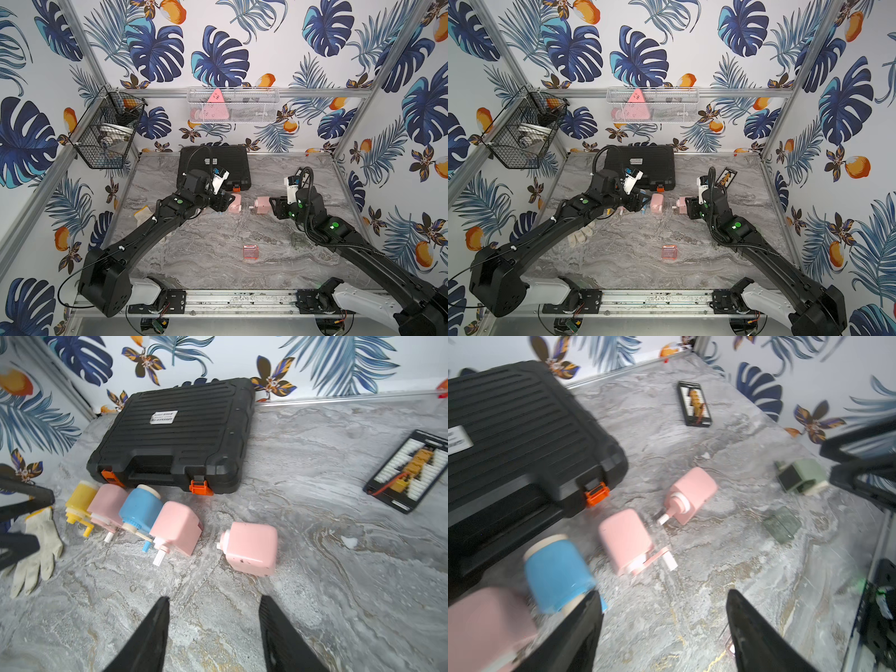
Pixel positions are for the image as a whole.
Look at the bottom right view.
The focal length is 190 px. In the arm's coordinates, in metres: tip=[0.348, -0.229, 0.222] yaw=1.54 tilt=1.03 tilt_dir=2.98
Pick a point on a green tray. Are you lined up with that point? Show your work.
Green tray: pixel (782, 524)
Going straight down, the gripper lands at: (633, 611)
Error right in the image ~ 0.300 m
Error up in the image ~ 0.152 m
Image right, in the arm's axes = (cos(yaw), sin(yaw)) = (cos(1.54), sin(1.54)) = (0.031, 1.000)
Image up, in the arm's axes = (-sin(yaw), cos(yaw)) = (-1.000, 0.031)
Move = error right * image right + error up * image up = 0.300 * (0.031, 1.000) + 0.152 * (-1.000, 0.031) = (-0.143, 0.305) m
New position = tip + move = (0.348, -0.229) + (-0.143, 0.305) = (0.205, 0.076) m
Distance to move = sqrt((-0.143)**2 + 0.305**2) = 0.337 m
Lined up (within 0.02 m)? 0.337 >= 0.02, so no
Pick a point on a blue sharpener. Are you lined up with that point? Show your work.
Blue sharpener: pixel (557, 571)
Going straight down, the gripper lands at: (633, 611)
Error right in the image ~ -0.089 m
Error up in the image ~ 0.032 m
Image right, in the arm's axes = (cos(yaw), sin(yaw)) = (cos(1.54), sin(1.54)) = (0.031, 1.000)
Image up, in the arm's axes = (-sin(yaw), cos(yaw)) = (-1.000, 0.031)
Move = error right * image right + error up * image up = -0.089 * (0.031, 1.000) + 0.032 * (-1.000, 0.031) = (-0.035, -0.088) m
New position = tip + move = (0.348, -0.229) + (-0.035, -0.088) = (0.313, -0.317) m
Distance to move = sqrt((-0.035)**2 + (-0.088)**2) = 0.095 m
Lined up (within 0.02 m)? 0.095 >= 0.02, so no
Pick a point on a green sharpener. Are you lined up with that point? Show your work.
Green sharpener: pixel (802, 475)
Going straight down, the gripper lands at: (633, 611)
Error right in the image ~ 0.336 m
Error up in the image ~ 0.238 m
Image right, in the arm's axes = (cos(yaw), sin(yaw)) = (cos(1.54), sin(1.54)) = (0.031, 1.000)
Image up, in the arm's axes = (-sin(yaw), cos(yaw)) = (-1.000, 0.031)
Move = error right * image right + error up * image up = 0.336 * (0.031, 1.000) + 0.238 * (-1.000, 0.031) = (-0.228, 0.343) m
New position = tip + move = (0.348, -0.229) + (-0.228, 0.343) = (0.120, 0.114) m
Distance to move = sqrt((-0.228)**2 + 0.343**2) = 0.412 m
Lined up (within 0.02 m)? 0.412 >= 0.02, so no
